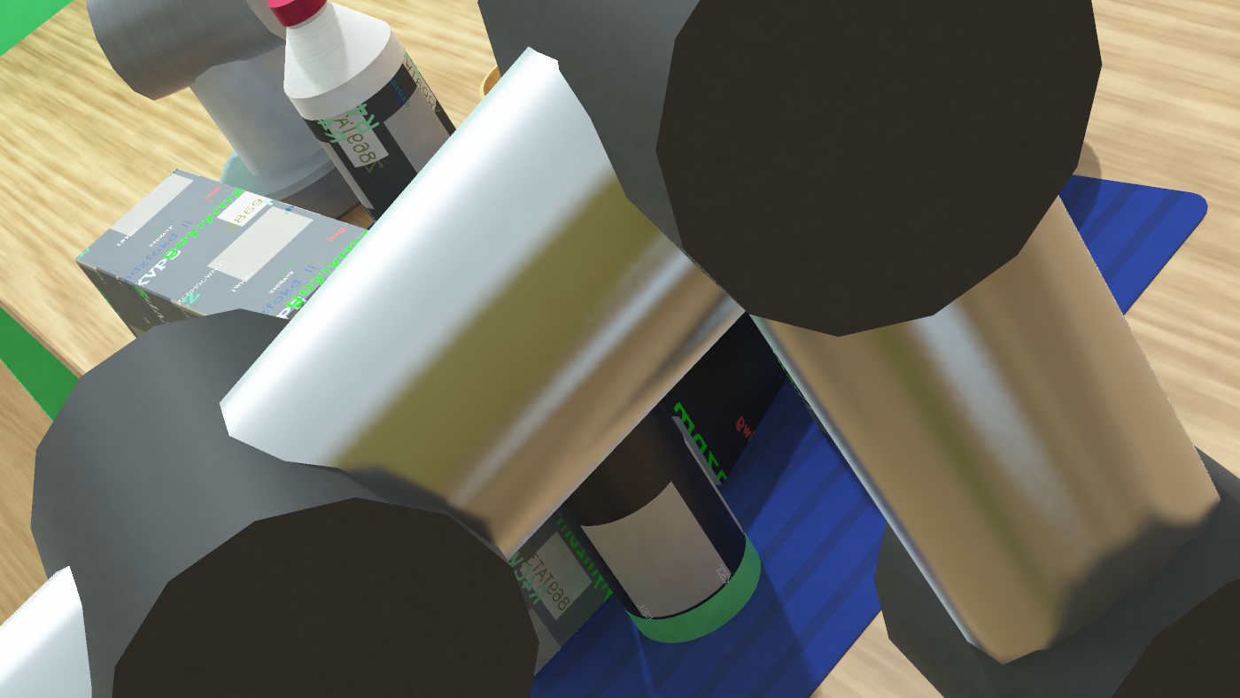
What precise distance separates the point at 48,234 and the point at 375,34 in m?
0.41

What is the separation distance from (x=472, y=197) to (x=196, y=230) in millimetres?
461

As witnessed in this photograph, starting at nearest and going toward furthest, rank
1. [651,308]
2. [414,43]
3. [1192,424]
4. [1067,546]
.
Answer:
[651,308] → [1067,546] → [1192,424] → [414,43]

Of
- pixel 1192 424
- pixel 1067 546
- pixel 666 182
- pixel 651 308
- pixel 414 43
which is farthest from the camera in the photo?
pixel 414 43

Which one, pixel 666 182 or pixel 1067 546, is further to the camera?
pixel 1067 546

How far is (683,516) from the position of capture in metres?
0.90

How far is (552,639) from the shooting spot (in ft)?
3.15

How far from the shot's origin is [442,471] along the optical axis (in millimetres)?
519

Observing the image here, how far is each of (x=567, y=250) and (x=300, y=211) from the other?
433 millimetres

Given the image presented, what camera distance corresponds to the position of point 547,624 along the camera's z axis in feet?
3.14

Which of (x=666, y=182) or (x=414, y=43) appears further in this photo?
(x=414, y=43)

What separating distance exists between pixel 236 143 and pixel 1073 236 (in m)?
0.89

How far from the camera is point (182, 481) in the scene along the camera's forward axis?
529mm

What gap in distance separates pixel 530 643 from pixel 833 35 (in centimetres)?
17.0

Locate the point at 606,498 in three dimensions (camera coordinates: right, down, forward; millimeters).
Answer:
(-5, 58, 885)

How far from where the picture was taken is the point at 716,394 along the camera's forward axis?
3.254 ft

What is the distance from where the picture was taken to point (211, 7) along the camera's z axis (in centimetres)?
128.5

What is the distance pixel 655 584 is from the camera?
91.2cm

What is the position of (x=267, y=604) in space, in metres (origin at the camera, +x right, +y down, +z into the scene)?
(-0.079, 0.057, 0.511)

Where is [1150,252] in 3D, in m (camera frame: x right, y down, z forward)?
(0.227, -0.042, 0.976)

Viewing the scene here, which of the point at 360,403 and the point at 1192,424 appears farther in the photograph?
the point at 1192,424

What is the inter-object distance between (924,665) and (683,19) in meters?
0.27

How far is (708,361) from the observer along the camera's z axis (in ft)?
3.24
